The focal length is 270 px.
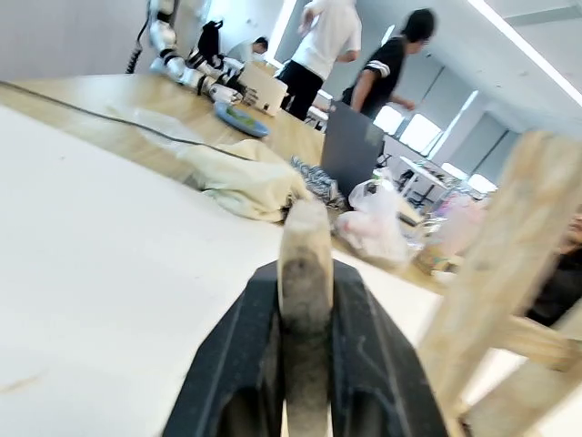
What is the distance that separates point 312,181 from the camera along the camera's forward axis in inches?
27.21

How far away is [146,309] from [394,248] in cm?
45.5

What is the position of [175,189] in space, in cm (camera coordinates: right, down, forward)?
(-17.4, -7.0, 38.4)

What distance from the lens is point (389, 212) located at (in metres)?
0.543

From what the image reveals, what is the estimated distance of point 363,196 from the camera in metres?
0.570

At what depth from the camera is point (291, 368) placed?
69mm

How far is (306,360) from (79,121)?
517 mm

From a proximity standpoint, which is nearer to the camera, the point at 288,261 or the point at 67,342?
the point at 288,261

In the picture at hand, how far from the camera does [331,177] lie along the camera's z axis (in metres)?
0.734

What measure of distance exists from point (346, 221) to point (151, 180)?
0.343m

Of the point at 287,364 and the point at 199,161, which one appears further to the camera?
the point at 199,161

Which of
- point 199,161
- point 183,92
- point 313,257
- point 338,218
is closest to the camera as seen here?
point 313,257

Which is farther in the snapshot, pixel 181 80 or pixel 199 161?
pixel 181 80

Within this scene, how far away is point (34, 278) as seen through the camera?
20.1 centimetres

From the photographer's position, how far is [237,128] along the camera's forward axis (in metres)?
0.821

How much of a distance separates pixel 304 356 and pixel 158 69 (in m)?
1.092

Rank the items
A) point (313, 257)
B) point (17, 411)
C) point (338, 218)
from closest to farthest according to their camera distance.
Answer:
point (313, 257) < point (17, 411) < point (338, 218)

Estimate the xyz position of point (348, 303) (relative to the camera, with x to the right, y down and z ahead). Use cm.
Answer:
(1.2, 1.5, 6.6)

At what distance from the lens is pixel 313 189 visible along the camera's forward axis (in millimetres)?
653

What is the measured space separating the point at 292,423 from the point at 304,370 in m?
0.017

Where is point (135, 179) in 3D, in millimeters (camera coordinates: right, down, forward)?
(-213, -77, 357)

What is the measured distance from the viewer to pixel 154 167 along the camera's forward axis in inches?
16.32
